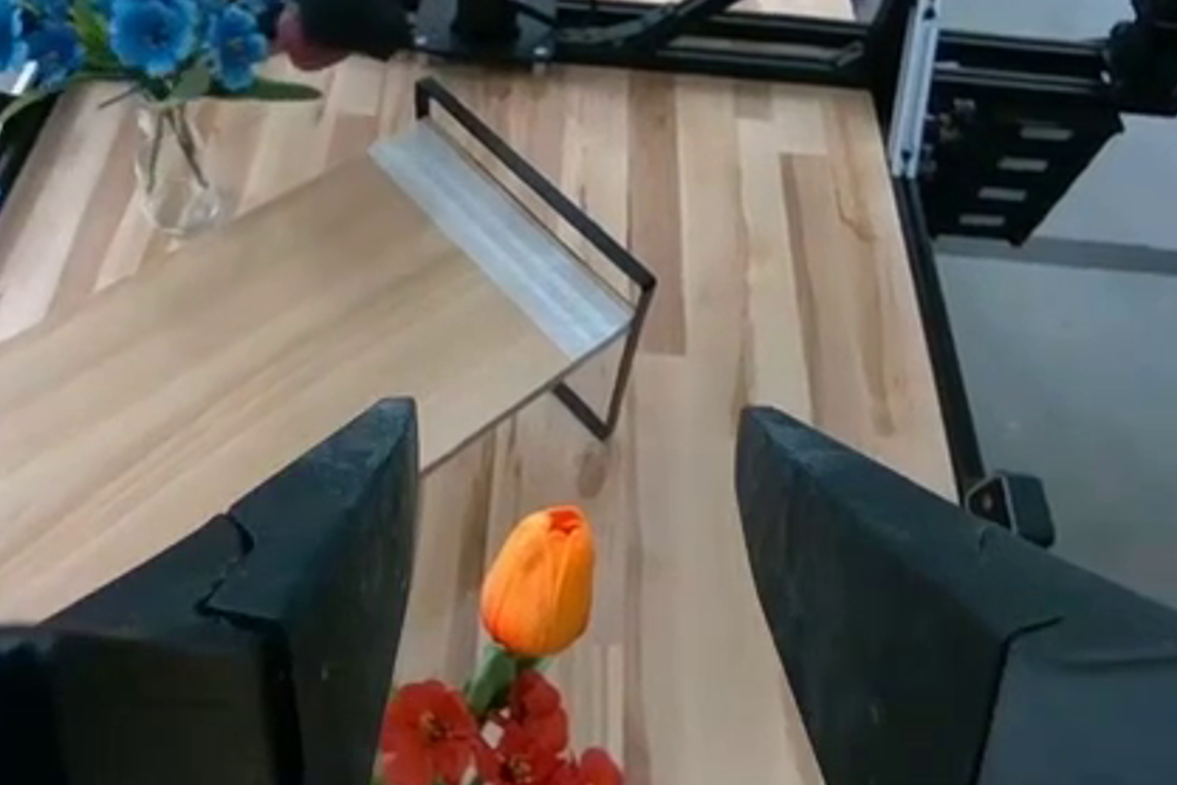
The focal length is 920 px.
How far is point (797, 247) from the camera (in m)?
0.736
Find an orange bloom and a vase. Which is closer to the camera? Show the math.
Orange bloom: at (537, 583), depth ≈ 26.6 cm
Vase: at (179, 196), depth ≈ 72.6 cm
Compare the depths: 26.6 < 72.6
Closer: orange bloom
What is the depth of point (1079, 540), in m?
1.510
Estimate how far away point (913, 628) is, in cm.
7.0
